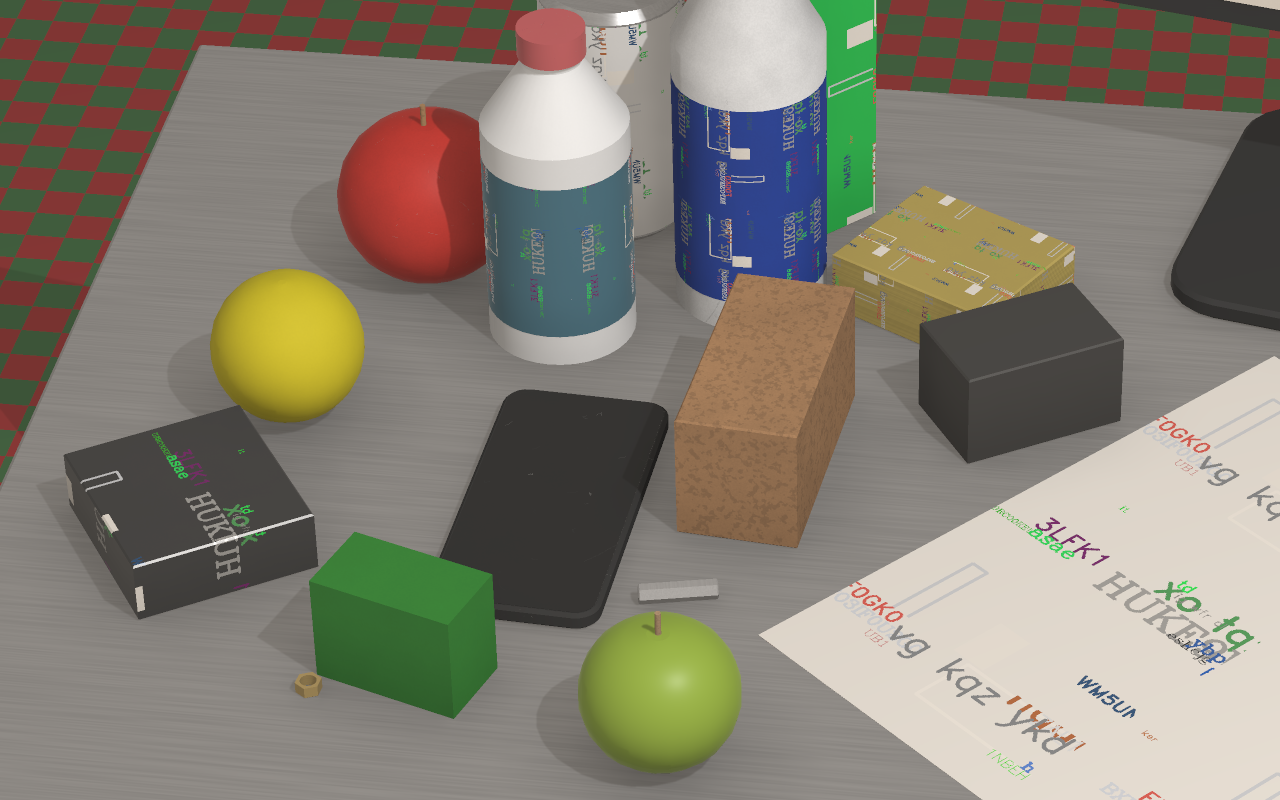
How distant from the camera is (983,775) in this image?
1807mm

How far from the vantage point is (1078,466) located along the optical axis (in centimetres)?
196.8

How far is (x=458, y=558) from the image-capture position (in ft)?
6.28

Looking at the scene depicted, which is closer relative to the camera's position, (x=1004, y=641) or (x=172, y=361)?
(x=1004, y=641)

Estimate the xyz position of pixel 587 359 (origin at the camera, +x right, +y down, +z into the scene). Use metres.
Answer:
(-0.023, -0.018, 2.039)

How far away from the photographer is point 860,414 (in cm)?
200.2

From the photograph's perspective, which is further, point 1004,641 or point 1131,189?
point 1131,189

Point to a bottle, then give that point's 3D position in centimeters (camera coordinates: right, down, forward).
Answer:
(557, 200), at (-3.5, -8.6, 198.7)

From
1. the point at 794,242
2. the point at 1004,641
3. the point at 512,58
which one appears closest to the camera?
the point at 1004,641

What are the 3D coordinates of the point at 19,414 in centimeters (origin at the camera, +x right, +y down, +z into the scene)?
(-48.5, 1.1, 361.4)

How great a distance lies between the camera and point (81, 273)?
3770mm

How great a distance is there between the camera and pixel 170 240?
6.973 ft

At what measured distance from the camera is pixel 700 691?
1779 millimetres

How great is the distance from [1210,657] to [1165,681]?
2.4cm

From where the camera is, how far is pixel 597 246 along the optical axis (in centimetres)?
200.7

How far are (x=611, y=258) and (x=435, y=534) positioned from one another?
15.8 centimetres

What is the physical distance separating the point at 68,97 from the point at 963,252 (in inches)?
80.77

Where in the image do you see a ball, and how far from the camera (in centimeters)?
[287,345], 196.4 centimeters

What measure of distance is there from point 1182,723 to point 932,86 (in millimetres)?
2175
